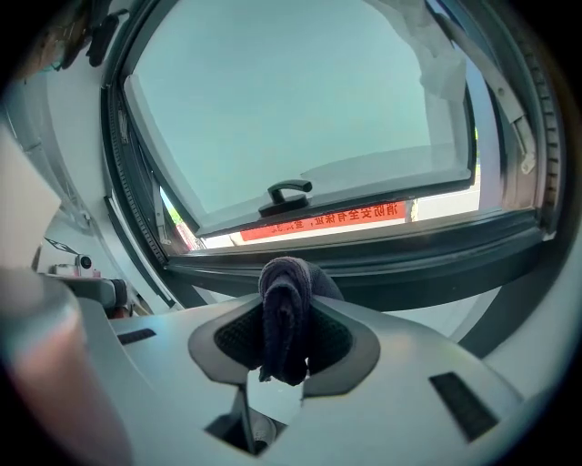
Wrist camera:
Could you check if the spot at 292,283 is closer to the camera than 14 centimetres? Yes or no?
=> yes
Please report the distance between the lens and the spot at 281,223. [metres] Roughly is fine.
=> It's roughly 0.31 metres from the lens.
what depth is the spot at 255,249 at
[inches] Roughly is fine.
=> Somewhere near 7 inches.
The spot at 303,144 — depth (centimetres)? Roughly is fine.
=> 24 centimetres.
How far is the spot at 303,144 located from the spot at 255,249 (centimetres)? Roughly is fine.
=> Straight line: 21 centimetres.
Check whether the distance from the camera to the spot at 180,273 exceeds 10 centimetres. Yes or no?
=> yes
